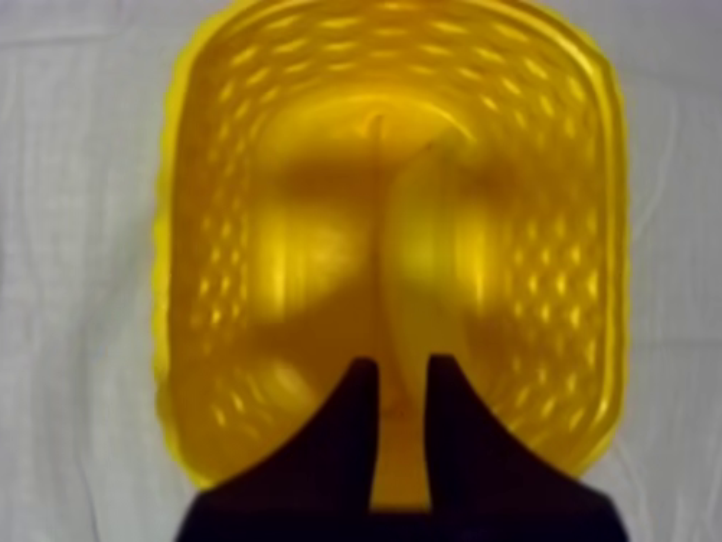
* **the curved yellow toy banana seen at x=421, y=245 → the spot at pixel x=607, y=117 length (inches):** 4.8
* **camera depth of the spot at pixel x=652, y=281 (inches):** 12.1
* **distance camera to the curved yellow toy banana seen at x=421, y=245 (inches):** 11.6
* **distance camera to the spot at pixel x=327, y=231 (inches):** 11.7
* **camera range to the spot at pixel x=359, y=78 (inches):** 11.1
